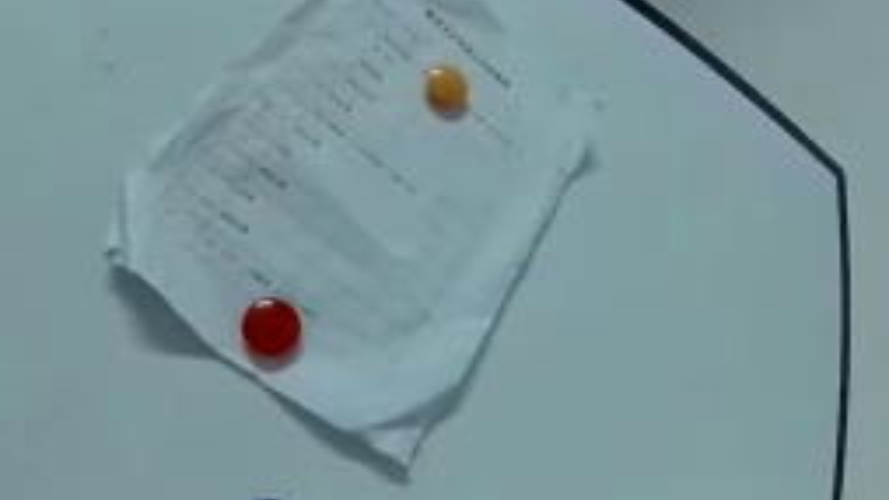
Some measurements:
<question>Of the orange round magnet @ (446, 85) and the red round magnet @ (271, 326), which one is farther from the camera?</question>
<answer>orange round magnet</answer>
